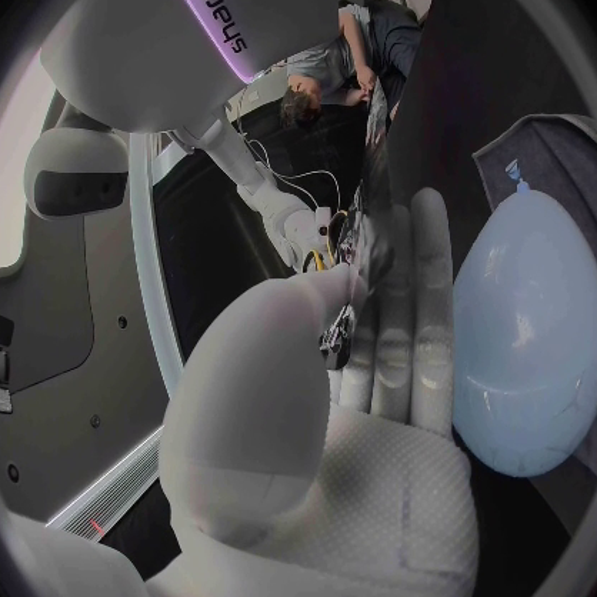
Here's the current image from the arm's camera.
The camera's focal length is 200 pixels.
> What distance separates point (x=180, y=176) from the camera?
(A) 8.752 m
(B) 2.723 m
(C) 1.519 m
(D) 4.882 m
C
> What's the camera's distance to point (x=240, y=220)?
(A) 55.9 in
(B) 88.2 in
A
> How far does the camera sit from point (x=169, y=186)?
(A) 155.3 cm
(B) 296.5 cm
A
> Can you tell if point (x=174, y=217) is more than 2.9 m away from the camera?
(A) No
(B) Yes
A
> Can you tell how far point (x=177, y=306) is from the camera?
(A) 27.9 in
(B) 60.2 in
B
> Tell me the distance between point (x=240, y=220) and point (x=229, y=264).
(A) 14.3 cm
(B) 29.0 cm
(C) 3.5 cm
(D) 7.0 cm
B
